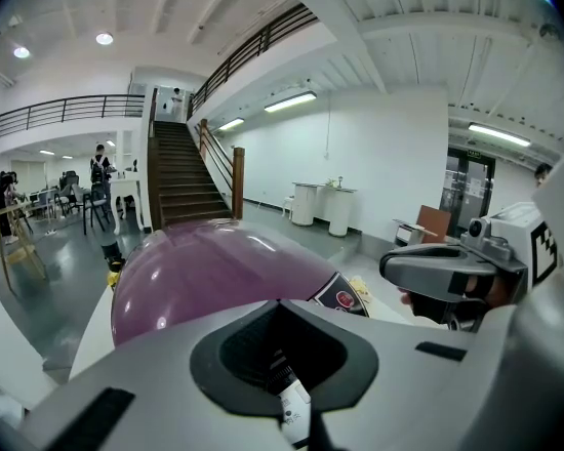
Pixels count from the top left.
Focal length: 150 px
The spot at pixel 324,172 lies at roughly 2.807 meters from the camera.
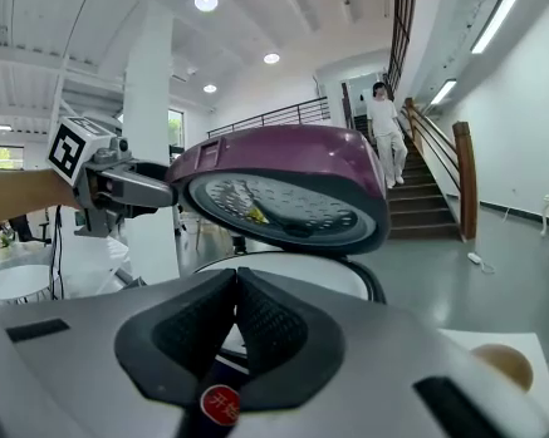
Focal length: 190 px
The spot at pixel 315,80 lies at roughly 5.842 meters from the camera.
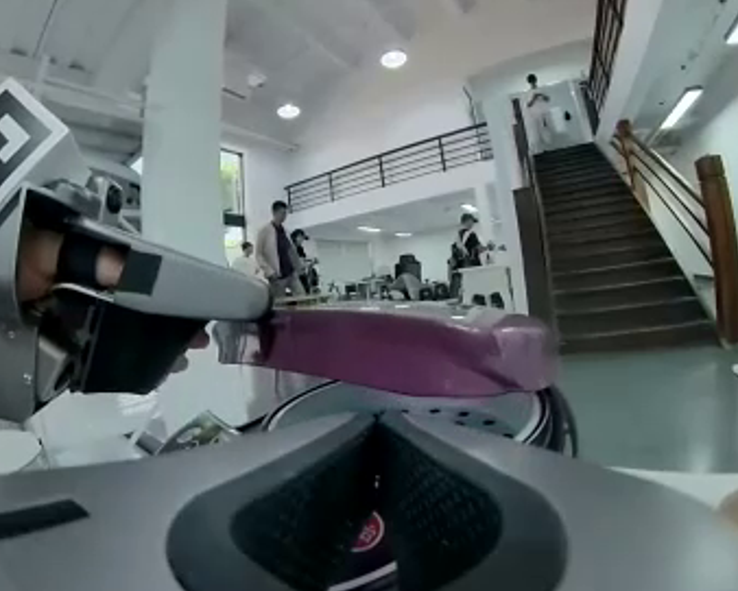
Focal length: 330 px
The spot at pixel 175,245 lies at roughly 1.098 meters from the camera.
